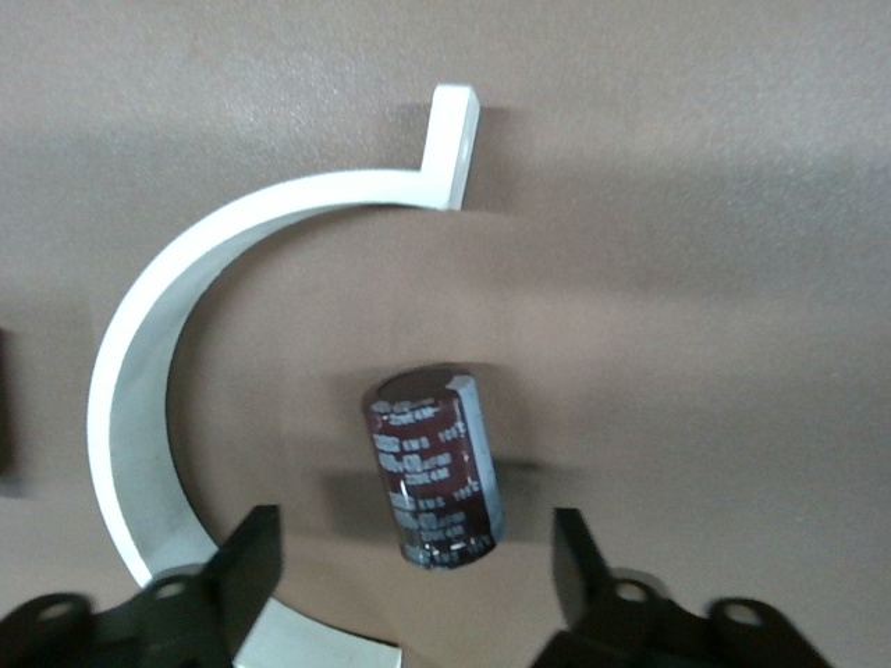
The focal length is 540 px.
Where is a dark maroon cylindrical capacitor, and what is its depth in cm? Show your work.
Location: (435, 466)
Edge pixels: (414, 371), (457, 566)
Span in the image = sqrt((457 - 414)^2 + (566 - 371)^2) = 200 px
Actual span ≈ 5.2 cm
Depth = focal length * actual span / span in the image = 540 * 5.2 / 200 = 14.0 cm
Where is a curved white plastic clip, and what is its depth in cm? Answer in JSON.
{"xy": [155, 377], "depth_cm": 15.4}
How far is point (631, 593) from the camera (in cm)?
10.7
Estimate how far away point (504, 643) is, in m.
0.179
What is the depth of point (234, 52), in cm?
13.3
